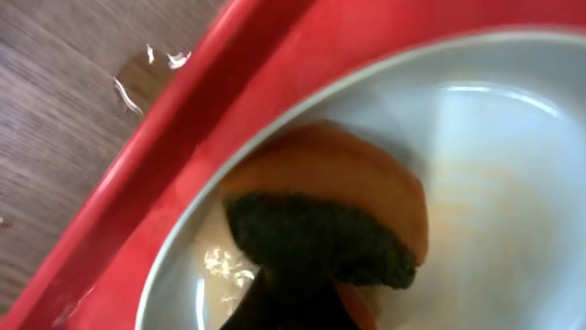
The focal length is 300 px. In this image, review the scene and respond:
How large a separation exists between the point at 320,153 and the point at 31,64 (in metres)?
0.073

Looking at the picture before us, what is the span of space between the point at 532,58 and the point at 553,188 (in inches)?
1.84

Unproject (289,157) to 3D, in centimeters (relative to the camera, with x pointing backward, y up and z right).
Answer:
(-7.7, 0.2, -0.1)

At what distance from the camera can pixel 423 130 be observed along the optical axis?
87 mm

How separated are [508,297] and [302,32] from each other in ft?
0.412

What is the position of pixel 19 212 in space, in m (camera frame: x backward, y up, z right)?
(-0.083, -0.013, -0.077)

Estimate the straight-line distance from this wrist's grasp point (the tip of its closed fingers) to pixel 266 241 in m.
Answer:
0.029

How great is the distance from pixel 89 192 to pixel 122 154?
18mm

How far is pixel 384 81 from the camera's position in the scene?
0.266 ft

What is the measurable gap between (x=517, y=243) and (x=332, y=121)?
83 millimetres

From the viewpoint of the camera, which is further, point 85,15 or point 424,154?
point 424,154

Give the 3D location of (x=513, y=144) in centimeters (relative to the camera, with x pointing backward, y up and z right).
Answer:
(-9.1, 0.7, 6.8)

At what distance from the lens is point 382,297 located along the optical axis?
106 millimetres

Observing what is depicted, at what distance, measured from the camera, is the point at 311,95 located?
0.265 ft

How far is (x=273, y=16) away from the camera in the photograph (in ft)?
0.232

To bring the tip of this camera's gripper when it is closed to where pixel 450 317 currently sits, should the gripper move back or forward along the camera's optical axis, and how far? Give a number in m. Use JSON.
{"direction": "forward", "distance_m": 0.019}

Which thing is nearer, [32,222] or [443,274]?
[32,222]

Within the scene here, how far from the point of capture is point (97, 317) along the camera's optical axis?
0.319ft

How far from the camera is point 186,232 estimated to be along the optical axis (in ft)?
0.293

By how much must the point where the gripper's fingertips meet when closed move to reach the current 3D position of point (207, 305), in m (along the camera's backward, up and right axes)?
(-0.002, -0.012, -0.027)

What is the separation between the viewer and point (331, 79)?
0.263 ft

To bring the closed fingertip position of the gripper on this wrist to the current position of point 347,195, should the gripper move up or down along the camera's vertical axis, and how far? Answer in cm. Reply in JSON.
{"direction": "up", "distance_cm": 2.6}

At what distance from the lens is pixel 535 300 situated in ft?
0.389

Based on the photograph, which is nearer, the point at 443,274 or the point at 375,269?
the point at 375,269
